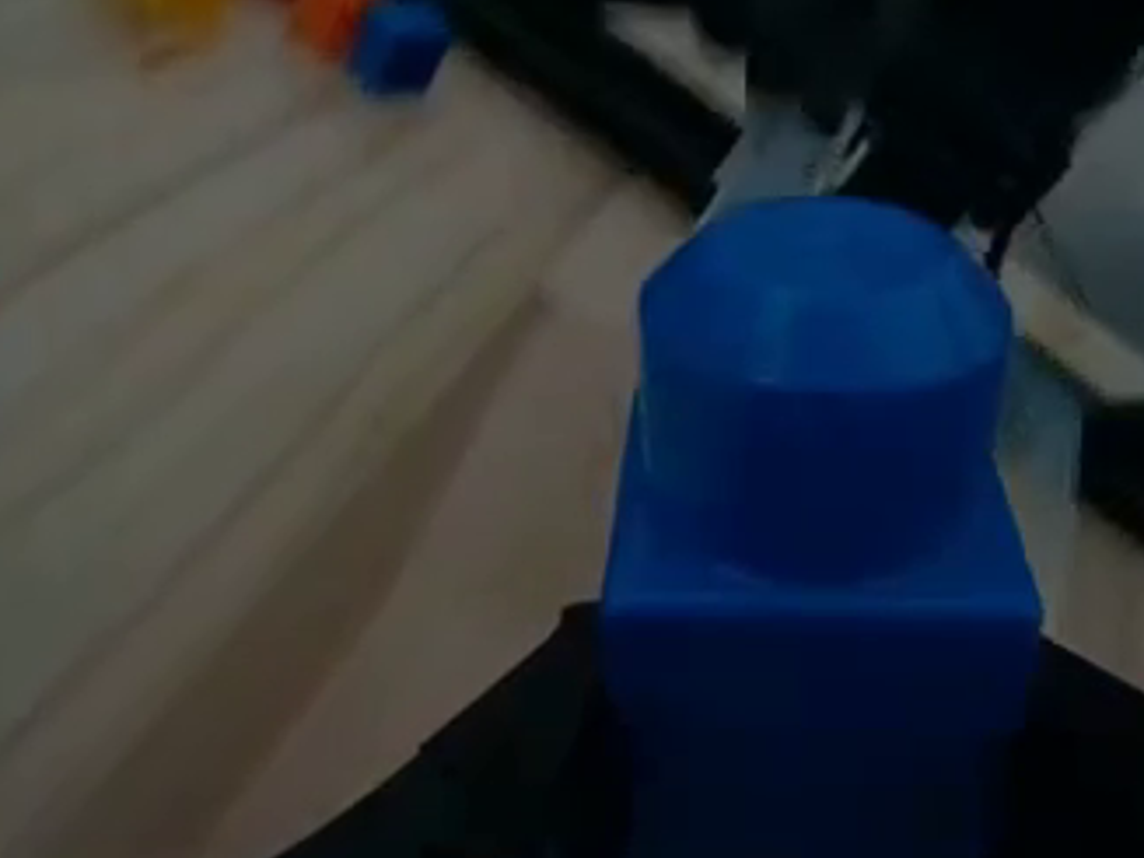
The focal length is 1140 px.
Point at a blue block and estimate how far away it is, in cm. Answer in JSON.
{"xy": [816, 551], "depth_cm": 8.0}
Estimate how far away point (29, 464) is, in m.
0.311
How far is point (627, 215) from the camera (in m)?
0.528
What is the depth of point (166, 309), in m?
0.365
